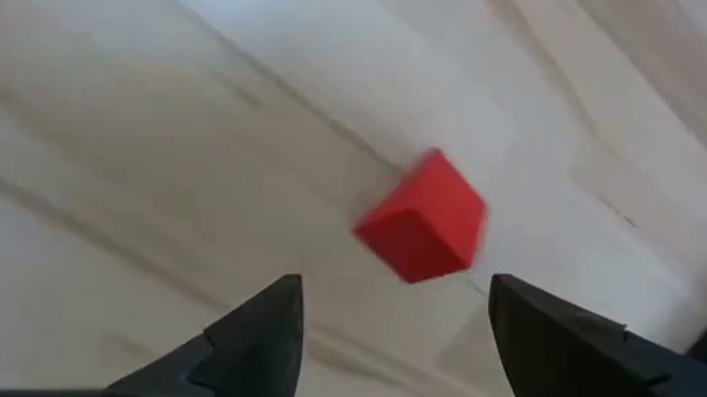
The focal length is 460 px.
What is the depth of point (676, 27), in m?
0.16
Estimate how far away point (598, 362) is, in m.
0.07
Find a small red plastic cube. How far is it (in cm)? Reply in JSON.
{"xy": [422, 216], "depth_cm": 14.0}
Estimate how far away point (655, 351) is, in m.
0.07
